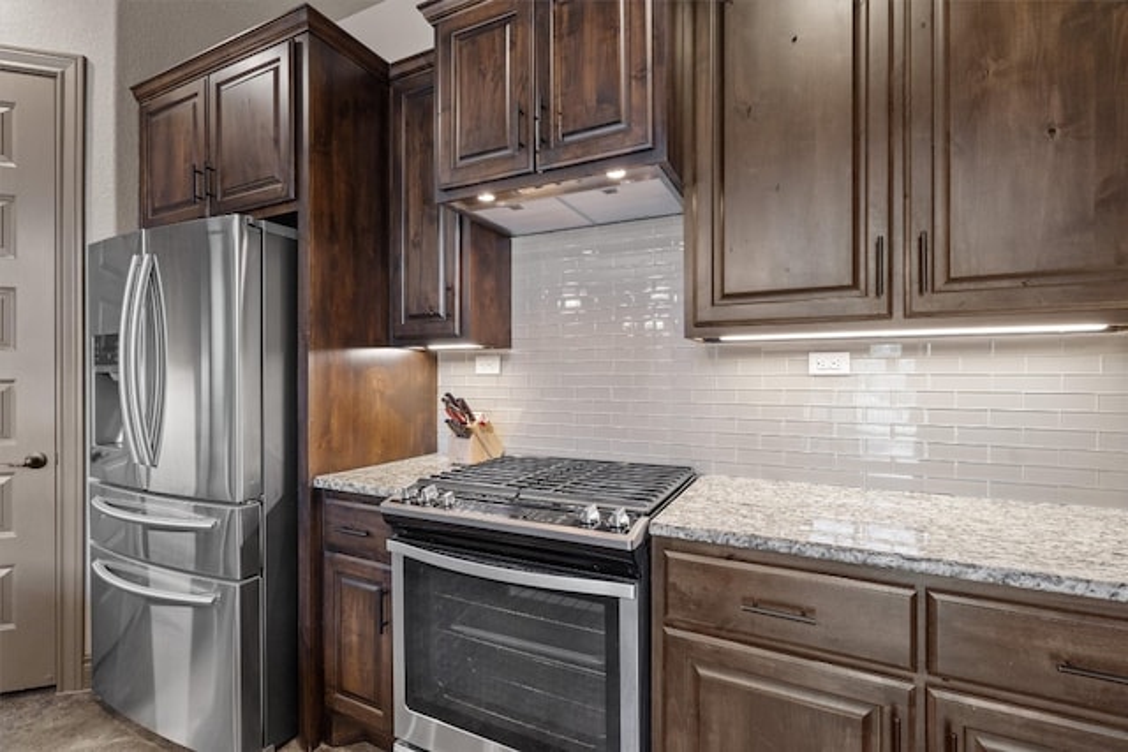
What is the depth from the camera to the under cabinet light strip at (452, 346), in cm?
232.0
